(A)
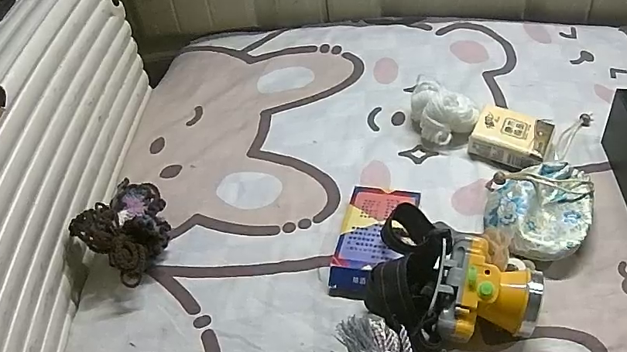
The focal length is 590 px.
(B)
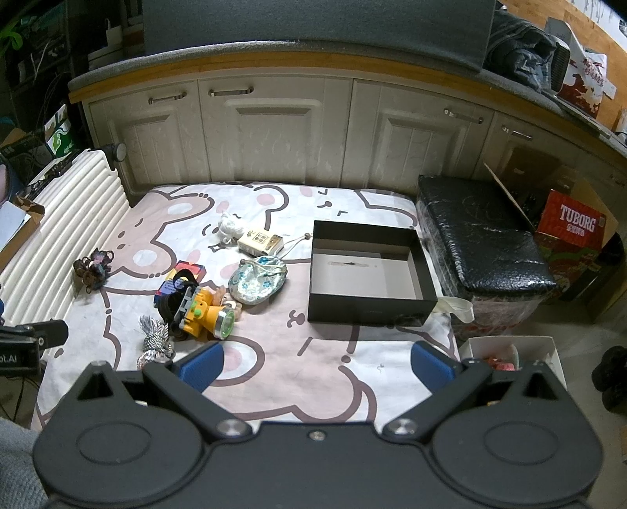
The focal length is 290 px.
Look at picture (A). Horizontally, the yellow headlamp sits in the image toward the right.
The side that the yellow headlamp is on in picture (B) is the left.
